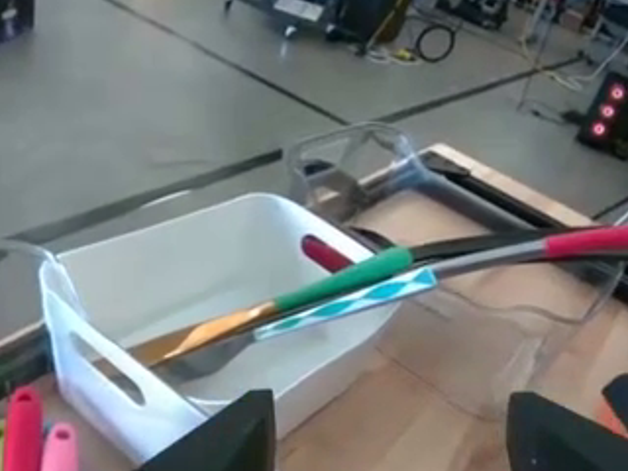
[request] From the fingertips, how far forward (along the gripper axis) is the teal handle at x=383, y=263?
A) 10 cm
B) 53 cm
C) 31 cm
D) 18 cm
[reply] C
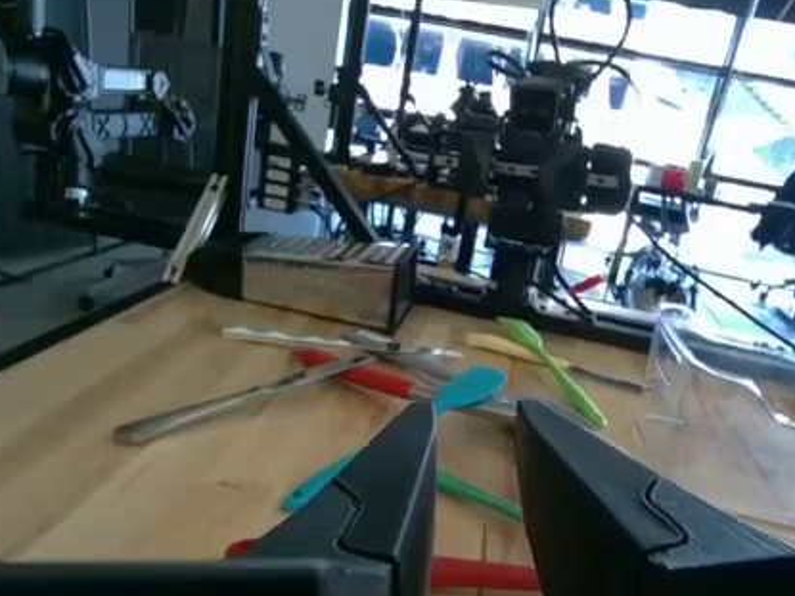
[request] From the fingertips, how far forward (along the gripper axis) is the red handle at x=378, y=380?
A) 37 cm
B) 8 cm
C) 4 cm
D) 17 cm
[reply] A
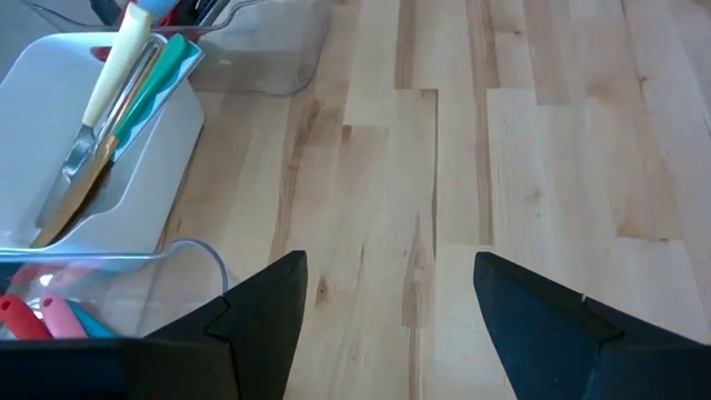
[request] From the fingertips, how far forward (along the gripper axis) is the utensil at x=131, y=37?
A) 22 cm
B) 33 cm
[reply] A
